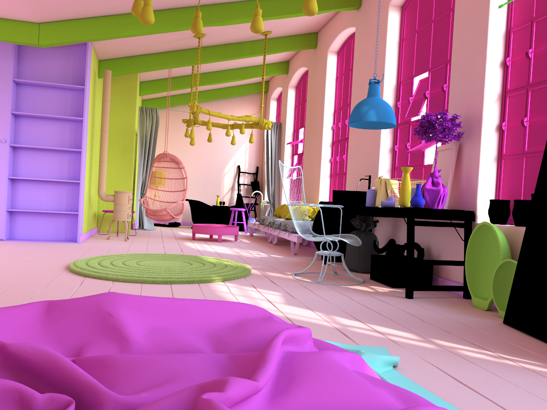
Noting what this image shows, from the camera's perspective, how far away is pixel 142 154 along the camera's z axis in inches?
419

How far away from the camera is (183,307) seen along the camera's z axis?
4.81ft

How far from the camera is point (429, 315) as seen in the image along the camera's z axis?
359cm

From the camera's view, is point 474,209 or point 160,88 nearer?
point 474,209

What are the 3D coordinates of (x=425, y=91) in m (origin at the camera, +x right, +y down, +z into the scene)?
(1.86, -1.45, 5.79)

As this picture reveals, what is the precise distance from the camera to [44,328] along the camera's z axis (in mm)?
1284

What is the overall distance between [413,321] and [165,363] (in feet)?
8.78

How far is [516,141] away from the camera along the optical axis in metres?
4.26

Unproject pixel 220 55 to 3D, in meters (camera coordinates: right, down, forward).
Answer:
(-0.97, -2.87, 8.74)

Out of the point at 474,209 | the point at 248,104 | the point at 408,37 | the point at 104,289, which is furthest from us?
the point at 248,104

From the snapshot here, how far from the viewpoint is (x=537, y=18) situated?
4079mm

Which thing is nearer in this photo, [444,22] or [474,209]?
[474,209]

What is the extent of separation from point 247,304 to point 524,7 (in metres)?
4.11

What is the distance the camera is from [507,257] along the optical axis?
12.4ft

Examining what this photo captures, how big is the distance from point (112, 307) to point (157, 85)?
9.81m

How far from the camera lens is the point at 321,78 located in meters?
8.82

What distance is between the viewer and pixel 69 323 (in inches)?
51.2

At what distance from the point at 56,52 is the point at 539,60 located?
21.2ft

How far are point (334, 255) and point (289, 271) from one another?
2.28 ft

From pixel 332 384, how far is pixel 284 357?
17 cm

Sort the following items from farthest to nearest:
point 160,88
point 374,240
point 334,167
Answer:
1. point 160,88
2. point 334,167
3. point 374,240

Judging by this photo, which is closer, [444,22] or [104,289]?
[104,289]

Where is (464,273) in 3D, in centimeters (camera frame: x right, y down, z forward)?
(177, 59, 440)
